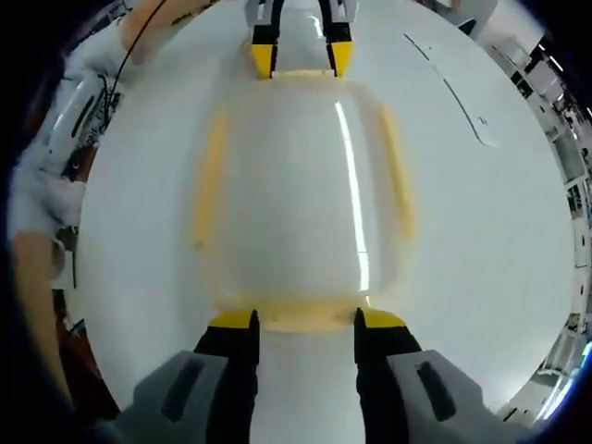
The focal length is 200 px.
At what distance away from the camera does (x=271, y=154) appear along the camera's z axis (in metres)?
0.143

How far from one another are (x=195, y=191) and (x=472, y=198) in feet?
0.813

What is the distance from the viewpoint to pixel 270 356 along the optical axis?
114 millimetres

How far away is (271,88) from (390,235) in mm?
176

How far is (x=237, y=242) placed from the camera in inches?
5.10

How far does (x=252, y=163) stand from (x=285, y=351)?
0.462 feet

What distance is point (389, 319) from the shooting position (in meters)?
0.085

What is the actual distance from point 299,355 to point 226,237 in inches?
3.88

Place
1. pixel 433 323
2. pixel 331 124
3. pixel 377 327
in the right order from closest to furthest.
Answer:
pixel 377 327, pixel 433 323, pixel 331 124

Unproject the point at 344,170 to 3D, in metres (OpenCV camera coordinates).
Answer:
(0.029, -0.041, 0.140)

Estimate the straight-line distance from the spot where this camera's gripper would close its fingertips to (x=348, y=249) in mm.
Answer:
43

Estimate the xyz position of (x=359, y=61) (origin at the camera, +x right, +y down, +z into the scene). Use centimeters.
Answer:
(6.7, -20.3, 17.1)

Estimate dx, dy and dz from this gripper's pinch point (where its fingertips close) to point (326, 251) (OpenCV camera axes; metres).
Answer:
(0.003, -0.038, 0.001)

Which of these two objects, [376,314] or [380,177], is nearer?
[376,314]

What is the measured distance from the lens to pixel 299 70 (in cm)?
16.5

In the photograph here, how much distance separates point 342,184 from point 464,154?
14.8 cm

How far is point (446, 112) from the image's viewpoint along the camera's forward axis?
15.7 centimetres

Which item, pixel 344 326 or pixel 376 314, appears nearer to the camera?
pixel 376 314

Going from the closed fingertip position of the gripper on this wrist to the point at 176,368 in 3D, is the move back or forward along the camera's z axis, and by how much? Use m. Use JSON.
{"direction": "back", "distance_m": 0.085}

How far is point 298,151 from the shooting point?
0.143 m

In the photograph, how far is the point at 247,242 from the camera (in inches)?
5.11

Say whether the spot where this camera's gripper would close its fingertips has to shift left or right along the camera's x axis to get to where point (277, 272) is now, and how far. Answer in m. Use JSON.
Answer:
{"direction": "left", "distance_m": 0.029}

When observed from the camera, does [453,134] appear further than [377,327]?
Yes

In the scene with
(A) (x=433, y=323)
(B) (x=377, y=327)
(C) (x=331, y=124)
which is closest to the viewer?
(B) (x=377, y=327)

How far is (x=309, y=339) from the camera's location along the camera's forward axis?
0.117 meters

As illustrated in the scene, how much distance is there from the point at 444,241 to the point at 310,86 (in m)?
0.188

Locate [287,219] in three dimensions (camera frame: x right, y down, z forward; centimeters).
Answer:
(-1.2, -0.4, 13.3)
